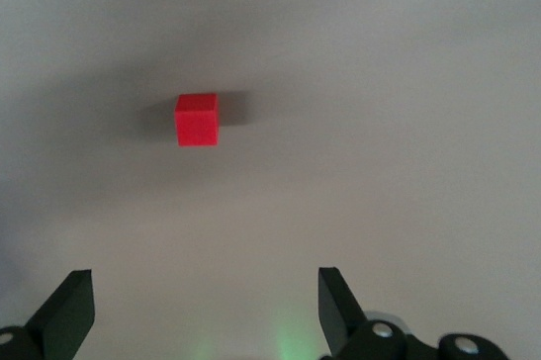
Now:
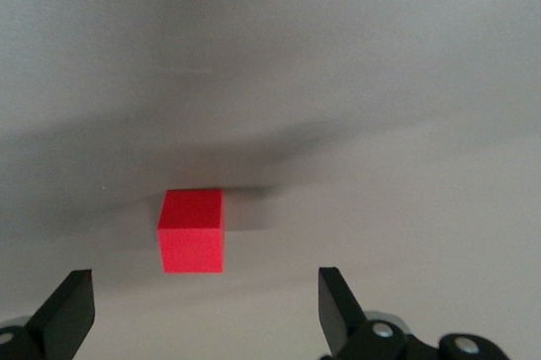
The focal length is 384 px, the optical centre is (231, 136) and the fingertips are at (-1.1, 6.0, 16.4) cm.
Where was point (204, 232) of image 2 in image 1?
[204, 114]
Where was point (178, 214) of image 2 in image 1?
[187, 105]
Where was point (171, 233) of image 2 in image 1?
[183, 115]
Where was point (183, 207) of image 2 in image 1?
[191, 102]
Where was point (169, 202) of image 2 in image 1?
[181, 100]
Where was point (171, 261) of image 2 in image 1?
[183, 137]
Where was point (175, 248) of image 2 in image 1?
[185, 127]
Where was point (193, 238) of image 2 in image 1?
[197, 119]
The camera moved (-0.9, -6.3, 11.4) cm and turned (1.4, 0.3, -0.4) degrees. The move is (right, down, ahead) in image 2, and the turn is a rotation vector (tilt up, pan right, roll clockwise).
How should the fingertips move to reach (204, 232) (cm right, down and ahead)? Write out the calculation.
In image 1: (204, 114)
Lens distortion: small
With the camera's turn undone = (204, 114) rotated by (-1.4, -0.3, 0.4) degrees = (202, 123)
Disparity in y = 123 - 232 = -109 px
Pixels from centre = 123 - 136 = -13 px
Depth = (focal length · move down - pixels from centre · move ahead) / disparity = (384 · (-6.3) - (-13) · 11.4) / (-109) = (-2419.2 - (-148.2)) / (-109) = -2271 / (-109) = 20.8 cm
Right of the camera = (x - centre x) · depth / focal length = (204 - 231) · 20.8 / 384 = -1.5 cm
Down from the camera = (y - centre y) · depth / focal length = (232 - 136) · 20.8 / 384 = 5.2 cm
Offset = (right, down, depth) - fingertips = (-1.5, 5.2, 20.8) - (-1.1, 6.0, 16.4) = (-0.4, -0.8, 4.4) cm
Between the fingers? no
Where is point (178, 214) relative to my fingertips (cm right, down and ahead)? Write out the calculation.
In image 1: (187, 105)
Lens distortion: small
With the camera's turn undone = (187, 105) rotated by (-1.4, -0.3, 0.4) degrees = (185, 114)
Disparity in y = 114 - 214 = -100 px
Pixels from centre = 114 - 136 = -22 px
Depth = (focal length · move down - pixels from centre · move ahead) / disparity = (384 · (-6.3) - (-22) · 11.4) / (-100) = (-2419.2 - (-250.8)) / (-100) = -2168.4 / (-100) = 21.7 cm
Right of the camera = (x - centre x) · depth / focal length = (178 - 231) · 21.7 / 384 = -3.0 cm
Down from the camera = (y - centre y) · depth / focal length = (214 - 136) · 21.7 / 384 = 4.4 cm
Offset = (right, down, depth) - fingertips = (-3.0, 4.4, 21.7) - (-1.1, 6.0, 16.4) = (-1.9, -1.6, 5.3) cm
Between the fingers? no
